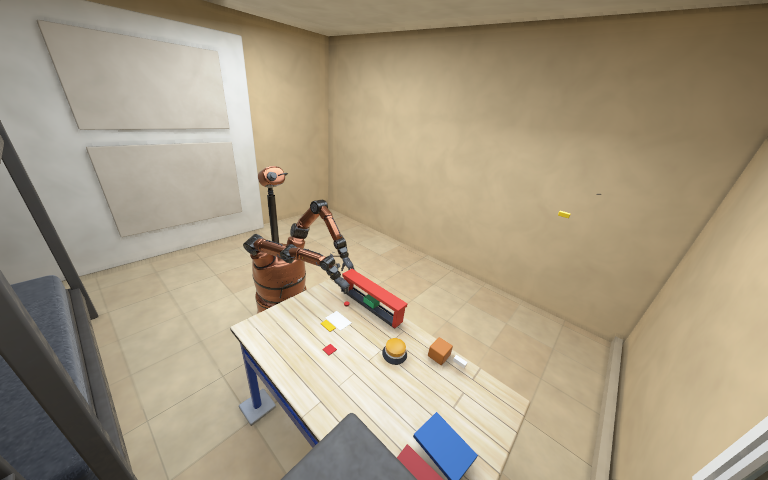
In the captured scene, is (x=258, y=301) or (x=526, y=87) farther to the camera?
(x=526, y=87)

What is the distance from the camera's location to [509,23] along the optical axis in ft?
8.385

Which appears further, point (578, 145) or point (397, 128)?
point (397, 128)

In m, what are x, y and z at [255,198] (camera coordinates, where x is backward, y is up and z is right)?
(-3.978, 0.604, -1.869)

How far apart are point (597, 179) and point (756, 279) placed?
4.729 feet

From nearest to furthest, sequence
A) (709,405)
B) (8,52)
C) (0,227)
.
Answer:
1. (709,405)
2. (8,52)
3. (0,227)

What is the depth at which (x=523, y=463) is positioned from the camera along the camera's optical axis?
173.2cm

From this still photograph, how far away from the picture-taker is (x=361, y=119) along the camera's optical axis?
4.087 m

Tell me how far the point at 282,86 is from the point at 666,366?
4.784m

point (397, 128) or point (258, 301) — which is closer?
point (258, 301)

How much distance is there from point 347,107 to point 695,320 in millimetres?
4325

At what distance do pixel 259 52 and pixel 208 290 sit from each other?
297.3cm

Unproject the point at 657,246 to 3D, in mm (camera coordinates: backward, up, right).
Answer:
(-2322, -55, 2323)

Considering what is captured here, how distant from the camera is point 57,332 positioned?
1614mm

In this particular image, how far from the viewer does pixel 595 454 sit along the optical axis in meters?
1.790

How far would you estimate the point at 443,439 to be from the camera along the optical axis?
105.0cm

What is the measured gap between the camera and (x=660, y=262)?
7.674 ft

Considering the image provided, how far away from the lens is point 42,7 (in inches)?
83.79

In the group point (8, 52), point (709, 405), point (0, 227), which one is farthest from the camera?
point (0, 227)

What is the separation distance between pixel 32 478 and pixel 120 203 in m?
2.660

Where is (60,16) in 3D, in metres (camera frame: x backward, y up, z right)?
(-2.203, 1.801, -2.607)

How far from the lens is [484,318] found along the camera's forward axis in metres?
2.899

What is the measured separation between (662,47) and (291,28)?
3.909m
